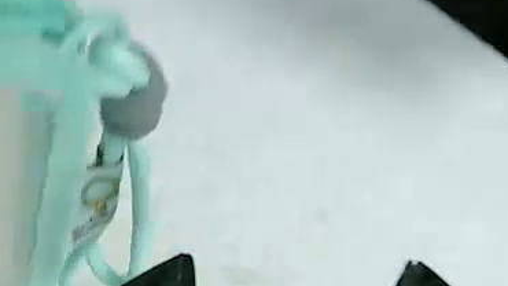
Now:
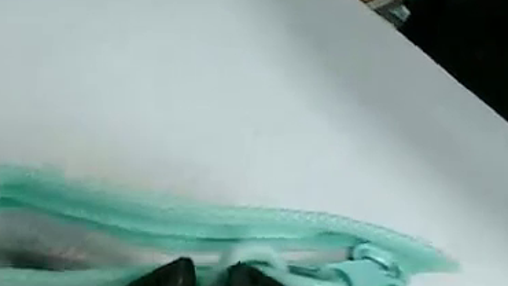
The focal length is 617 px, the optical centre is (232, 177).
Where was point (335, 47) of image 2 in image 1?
out of view
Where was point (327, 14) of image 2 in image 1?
out of view
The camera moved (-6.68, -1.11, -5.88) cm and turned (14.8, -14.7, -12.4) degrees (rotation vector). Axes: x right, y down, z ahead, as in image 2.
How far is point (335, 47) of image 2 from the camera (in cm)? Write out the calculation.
Same point in image 1: out of view, so can't triangulate
Depth ≈ 51.4 cm
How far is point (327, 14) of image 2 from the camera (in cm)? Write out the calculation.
Same point in image 1: out of view, so can't triangulate
Depth ≈ 53.3 cm
